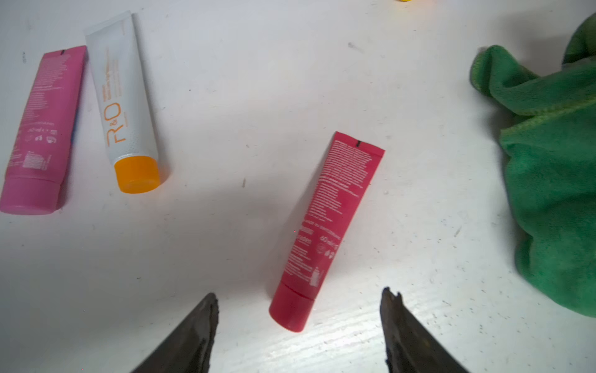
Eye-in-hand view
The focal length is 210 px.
Q1. State the up/down offset of the slim magenta toothpaste tube at (56,110) from the gripper's pointing line in the gripper's own frame.
A1. up 5.9 centimeters

Q2. State the up/down offset of the green cloth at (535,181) from the gripper's pointing line in the gripper's own frame.
A2. up 1.4 centimeters

Q3. State the up/down offset of the red toothpaste tube at (352,159) from the gripper's pointing line in the gripper's own frame.
A3. up 2.5 centimeters

Q4. Would moving the gripper 4 centimeters in its pointing direction leave it still before the green cloth? Write 1 for yes and 0 for no.
A4. 1

